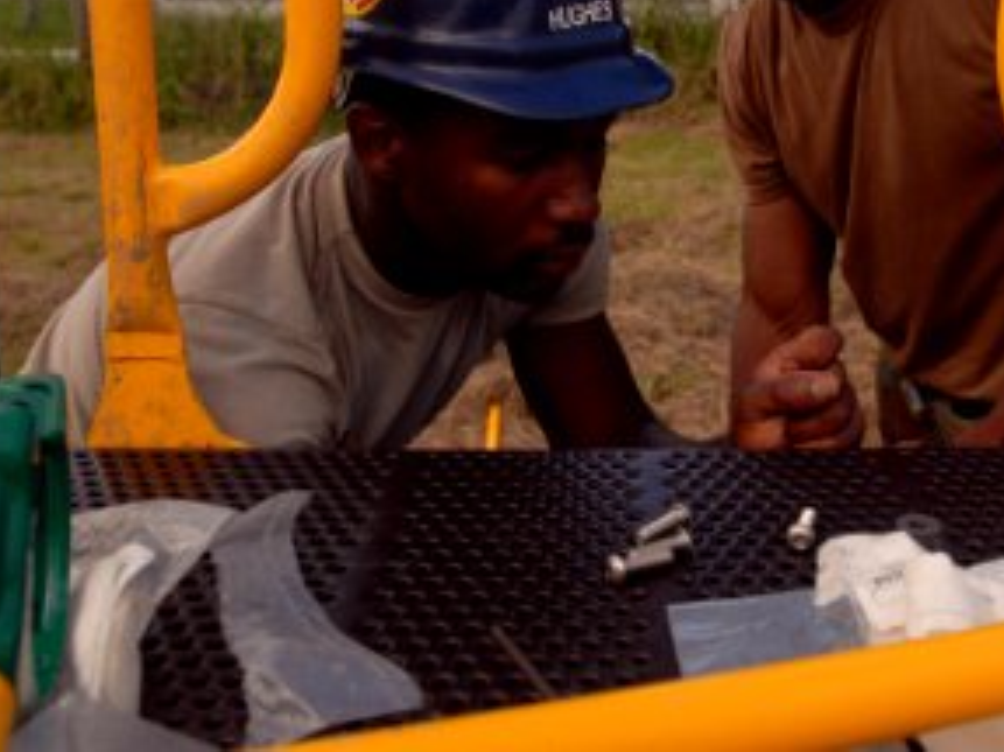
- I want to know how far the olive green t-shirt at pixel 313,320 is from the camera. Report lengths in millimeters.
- It's roughly 1957 millimeters from the lens.
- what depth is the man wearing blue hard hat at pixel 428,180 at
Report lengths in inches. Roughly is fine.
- 76 inches from the camera.
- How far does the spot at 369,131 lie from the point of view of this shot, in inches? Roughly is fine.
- Approximately 76 inches.
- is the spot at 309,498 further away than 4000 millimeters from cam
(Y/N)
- N
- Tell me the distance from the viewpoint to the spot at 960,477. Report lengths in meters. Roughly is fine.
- Roughly 1.75 meters from the viewpoint.
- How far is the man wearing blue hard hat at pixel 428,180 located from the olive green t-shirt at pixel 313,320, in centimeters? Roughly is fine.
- 16 centimeters or so.
